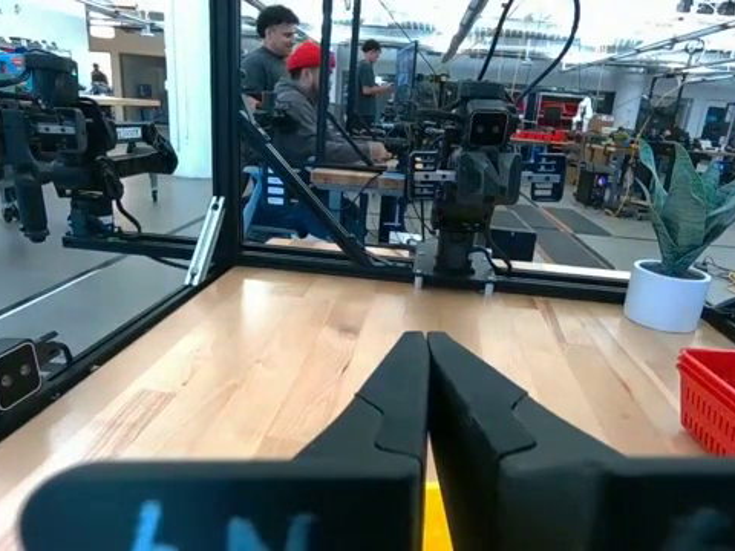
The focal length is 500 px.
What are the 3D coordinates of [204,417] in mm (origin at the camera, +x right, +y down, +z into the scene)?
(-135, 118, 416)

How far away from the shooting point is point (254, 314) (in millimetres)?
627

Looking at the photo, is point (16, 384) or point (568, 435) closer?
point (568, 435)

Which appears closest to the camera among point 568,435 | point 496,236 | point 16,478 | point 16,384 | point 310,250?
point 568,435

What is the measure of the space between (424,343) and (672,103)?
595.3 cm

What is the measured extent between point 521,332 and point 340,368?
0.250 meters

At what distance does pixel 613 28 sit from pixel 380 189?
4300mm

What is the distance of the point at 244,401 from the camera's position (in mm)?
441

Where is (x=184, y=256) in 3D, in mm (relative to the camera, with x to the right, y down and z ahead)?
(-304, -32, 836)

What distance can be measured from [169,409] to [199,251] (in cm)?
35.9

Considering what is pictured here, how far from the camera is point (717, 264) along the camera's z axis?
14.088 ft

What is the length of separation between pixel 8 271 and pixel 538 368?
3.809m

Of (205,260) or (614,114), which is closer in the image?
(205,260)

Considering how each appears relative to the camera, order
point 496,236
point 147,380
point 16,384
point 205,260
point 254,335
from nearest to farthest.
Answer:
point 16,384 → point 147,380 → point 254,335 → point 205,260 → point 496,236

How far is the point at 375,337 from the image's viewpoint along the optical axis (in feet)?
1.905

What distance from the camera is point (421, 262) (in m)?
0.780

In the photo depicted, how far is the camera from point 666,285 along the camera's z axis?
24.94 inches

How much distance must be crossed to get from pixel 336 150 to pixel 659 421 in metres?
2.066

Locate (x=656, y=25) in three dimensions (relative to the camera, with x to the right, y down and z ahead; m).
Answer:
(2.888, -2.502, 4.817)

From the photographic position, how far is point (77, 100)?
2.338 ft

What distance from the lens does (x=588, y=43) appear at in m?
5.019

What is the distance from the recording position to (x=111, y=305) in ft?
9.458

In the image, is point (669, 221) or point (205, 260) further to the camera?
point (205, 260)
